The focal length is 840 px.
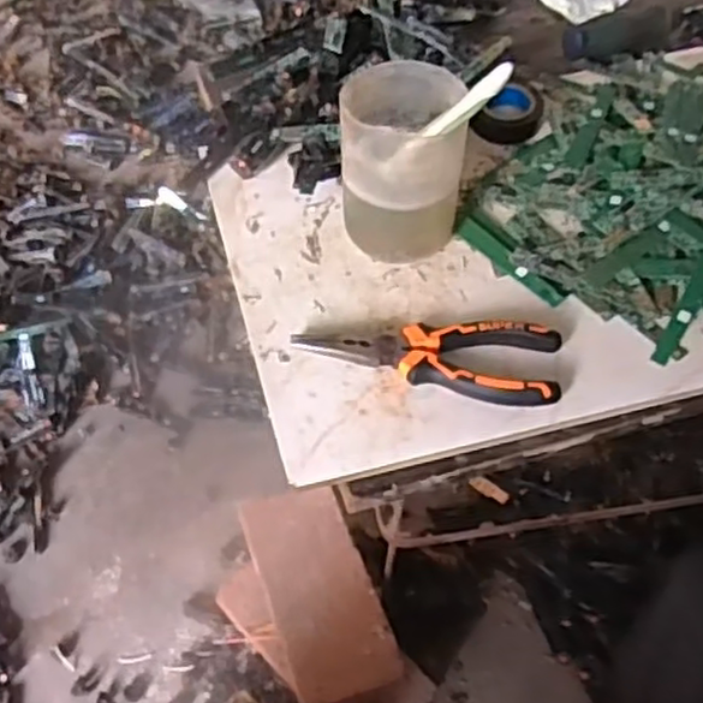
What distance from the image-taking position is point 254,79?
2.144ft

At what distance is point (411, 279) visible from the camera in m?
0.551

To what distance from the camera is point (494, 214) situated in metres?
0.582

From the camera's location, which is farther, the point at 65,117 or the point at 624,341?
the point at 65,117

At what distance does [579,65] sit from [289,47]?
227 mm

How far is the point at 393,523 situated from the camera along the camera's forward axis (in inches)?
28.60

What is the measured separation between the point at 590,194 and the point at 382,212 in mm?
145

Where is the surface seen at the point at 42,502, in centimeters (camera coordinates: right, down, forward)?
(-34.1, 16.7, 90.4)

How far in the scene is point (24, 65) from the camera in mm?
1320

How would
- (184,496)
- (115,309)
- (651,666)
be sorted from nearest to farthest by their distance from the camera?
(651,666), (184,496), (115,309)

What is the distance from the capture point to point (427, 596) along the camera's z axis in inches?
33.84

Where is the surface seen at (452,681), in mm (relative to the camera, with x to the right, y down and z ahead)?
(99, 326, 814)

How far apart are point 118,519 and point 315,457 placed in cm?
51.7

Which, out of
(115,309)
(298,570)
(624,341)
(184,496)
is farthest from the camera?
(115,309)

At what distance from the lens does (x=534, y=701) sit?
2.633 ft

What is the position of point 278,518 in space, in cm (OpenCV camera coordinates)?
(-7.3, 16.6, 82.0)

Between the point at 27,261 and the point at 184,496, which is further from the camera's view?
the point at 27,261

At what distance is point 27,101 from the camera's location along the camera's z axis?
1.283 metres

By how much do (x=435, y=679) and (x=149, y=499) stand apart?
14.40 inches

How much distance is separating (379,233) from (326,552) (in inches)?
14.78

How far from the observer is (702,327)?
52.7cm

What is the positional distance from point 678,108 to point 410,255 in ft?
0.747

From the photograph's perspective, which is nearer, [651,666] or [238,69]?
[651,666]
